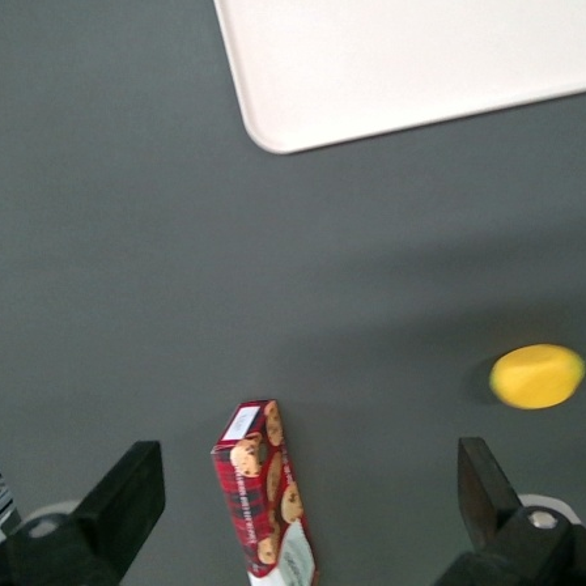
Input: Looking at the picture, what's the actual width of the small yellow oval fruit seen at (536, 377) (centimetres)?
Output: 5.9
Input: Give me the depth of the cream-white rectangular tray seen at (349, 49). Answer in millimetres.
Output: 432
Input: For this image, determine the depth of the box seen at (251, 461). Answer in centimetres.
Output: 46.9
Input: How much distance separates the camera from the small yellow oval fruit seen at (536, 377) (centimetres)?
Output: 46.8
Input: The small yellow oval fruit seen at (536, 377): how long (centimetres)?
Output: 8.3
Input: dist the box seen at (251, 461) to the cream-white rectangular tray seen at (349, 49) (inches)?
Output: 14.9
